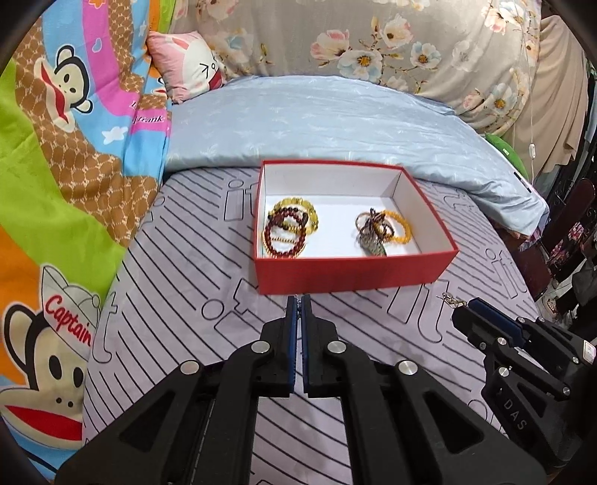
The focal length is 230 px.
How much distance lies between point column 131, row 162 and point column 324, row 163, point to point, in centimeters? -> around 37.6 centimeters
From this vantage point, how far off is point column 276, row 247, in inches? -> around 11.4 inches
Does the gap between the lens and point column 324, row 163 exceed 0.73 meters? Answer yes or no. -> no
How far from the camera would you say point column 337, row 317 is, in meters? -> around 0.235 meters
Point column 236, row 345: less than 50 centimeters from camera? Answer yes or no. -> yes
